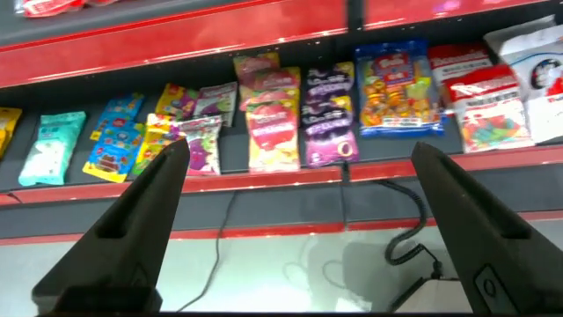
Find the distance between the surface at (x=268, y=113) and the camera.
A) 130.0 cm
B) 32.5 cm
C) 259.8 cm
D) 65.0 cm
D
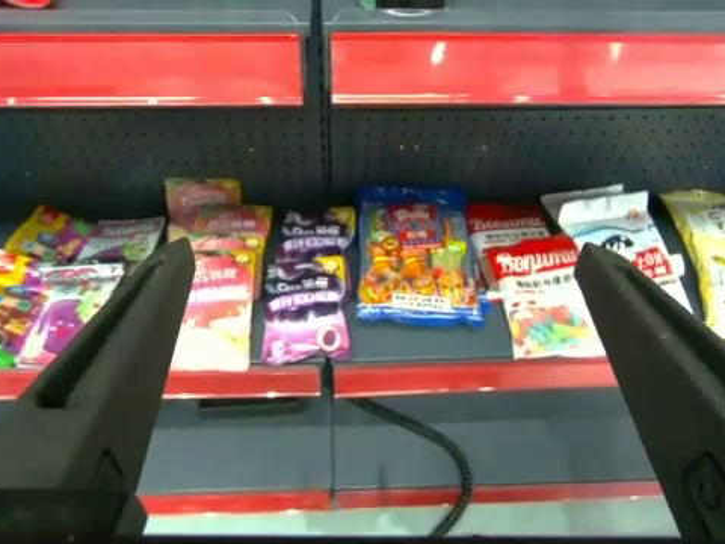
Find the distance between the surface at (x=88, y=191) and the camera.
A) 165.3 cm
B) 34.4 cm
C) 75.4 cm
C
